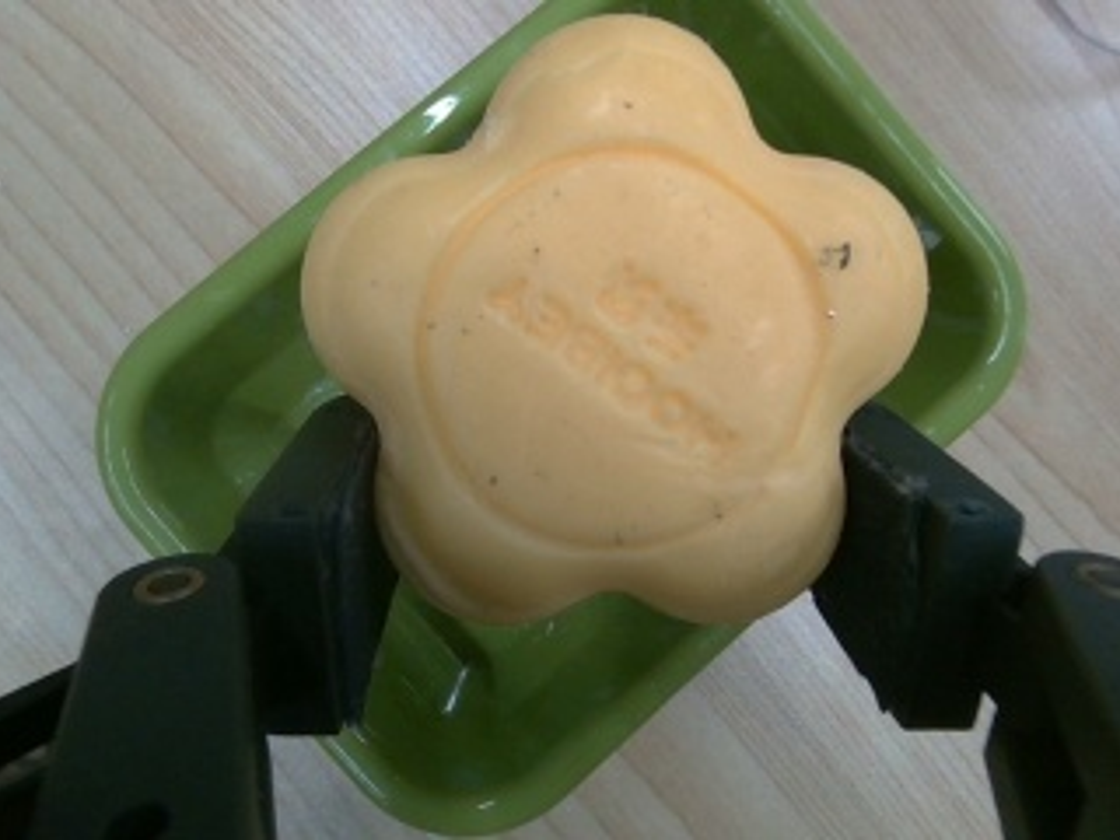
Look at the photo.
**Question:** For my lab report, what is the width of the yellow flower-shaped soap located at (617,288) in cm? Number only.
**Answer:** 5.9

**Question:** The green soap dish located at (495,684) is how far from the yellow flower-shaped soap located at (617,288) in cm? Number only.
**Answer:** 9.0

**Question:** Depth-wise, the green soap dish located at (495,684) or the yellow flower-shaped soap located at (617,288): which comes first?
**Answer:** yellow flower-shaped soap

